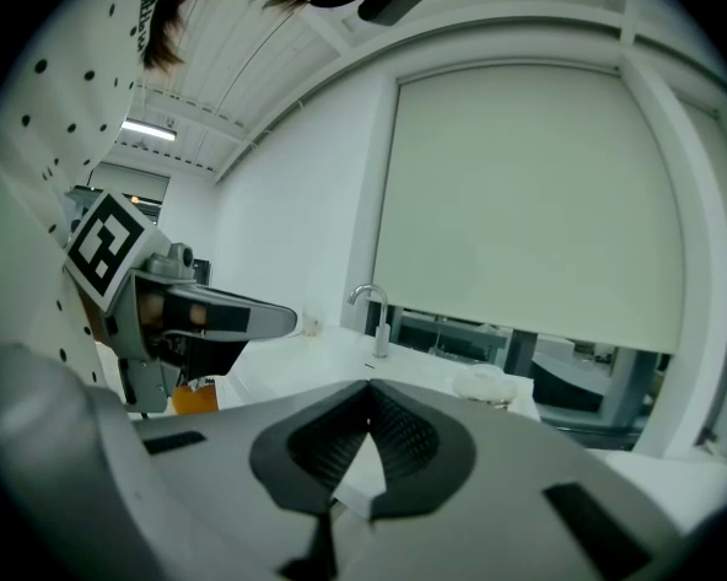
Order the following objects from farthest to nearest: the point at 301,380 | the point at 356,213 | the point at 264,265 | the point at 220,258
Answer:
the point at 220,258
the point at 264,265
the point at 356,213
the point at 301,380

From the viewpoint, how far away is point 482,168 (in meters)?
0.649

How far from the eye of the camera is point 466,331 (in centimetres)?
118.1

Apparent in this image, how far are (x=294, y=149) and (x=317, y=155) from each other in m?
0.403

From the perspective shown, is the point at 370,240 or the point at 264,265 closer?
the point at 370,240

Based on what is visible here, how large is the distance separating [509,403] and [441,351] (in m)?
0.595

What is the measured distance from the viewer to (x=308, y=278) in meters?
0.998

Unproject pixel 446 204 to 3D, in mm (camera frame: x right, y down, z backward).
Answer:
(378, -394, -753)

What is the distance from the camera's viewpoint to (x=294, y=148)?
122.7 cm

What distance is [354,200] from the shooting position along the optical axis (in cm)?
84.5

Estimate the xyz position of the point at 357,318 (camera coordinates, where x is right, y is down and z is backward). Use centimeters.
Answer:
(-3.0, 15.1, -97.9)

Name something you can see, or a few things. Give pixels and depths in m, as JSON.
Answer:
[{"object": "white bowl", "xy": [485, 385], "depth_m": 0.383}, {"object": "drawn blind", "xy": [531, 203], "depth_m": 0.540}]

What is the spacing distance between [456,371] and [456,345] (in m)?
0.784

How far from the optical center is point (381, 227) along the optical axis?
955 mm

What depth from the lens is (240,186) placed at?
1.891 metres

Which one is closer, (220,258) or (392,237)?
(392,237)

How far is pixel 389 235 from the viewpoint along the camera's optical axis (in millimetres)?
924

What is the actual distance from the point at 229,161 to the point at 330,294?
120.35 inches
